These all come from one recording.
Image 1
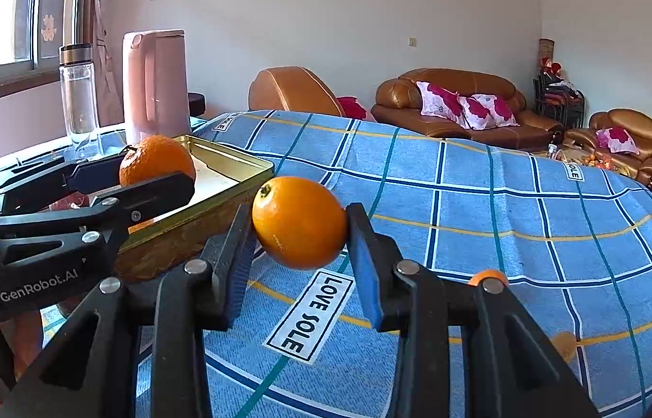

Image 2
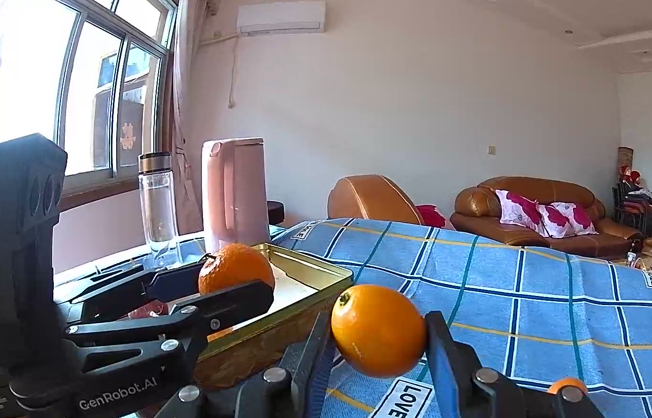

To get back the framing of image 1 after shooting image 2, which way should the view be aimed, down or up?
Down.
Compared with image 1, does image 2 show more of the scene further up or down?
Up.
